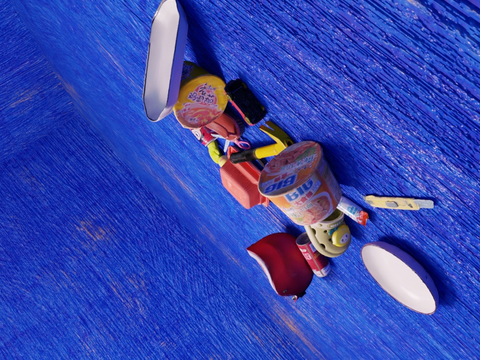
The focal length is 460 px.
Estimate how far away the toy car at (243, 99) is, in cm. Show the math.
Edge pixels: (229, 81), (260, 120)
Real size ~ 10.7 cm
Size in pixels = sqrt((260 - 229)**2 + (120 - 81)**2) = 50 px
Depth = focal length * real size / size in pixels = 460 * 10.7 / 50 = 98.4 cm
